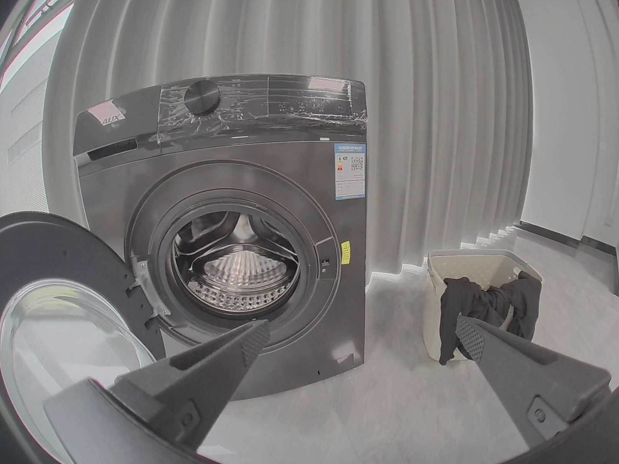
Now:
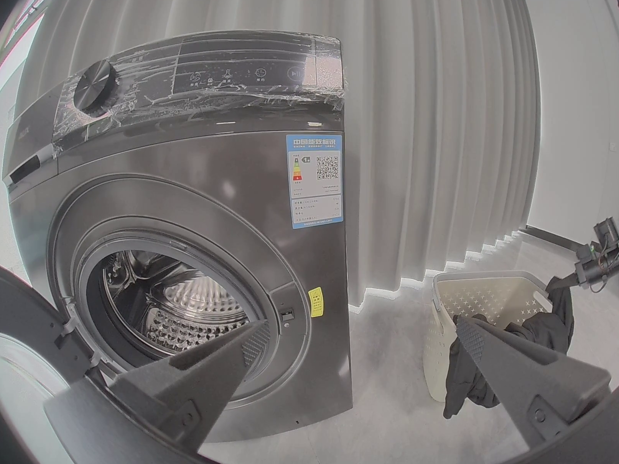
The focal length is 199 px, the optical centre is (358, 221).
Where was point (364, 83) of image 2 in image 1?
[372, 97]
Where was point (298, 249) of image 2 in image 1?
[337, 213]
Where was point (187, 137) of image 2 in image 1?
[277, 141]
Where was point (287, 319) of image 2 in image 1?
[324, 265]
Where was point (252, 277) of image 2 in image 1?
[306, 232]
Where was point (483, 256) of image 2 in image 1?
[478, 248]
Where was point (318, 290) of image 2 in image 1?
[347, 243]
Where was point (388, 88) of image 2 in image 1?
[391, 100]
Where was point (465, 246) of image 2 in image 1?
[459, 236]
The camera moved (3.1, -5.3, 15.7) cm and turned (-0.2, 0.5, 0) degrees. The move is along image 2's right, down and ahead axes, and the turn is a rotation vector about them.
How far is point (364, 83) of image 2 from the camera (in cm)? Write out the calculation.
Same point in image 1: (372, 97)
Lens distortion: too large to triangulate
Estimated depth ~ 60.7 cm
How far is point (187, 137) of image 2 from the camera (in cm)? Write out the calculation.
Same point in image 1: (277, 141)
Lens distortion: too large to triangulate
Estimated depth ~ 15.3 cm
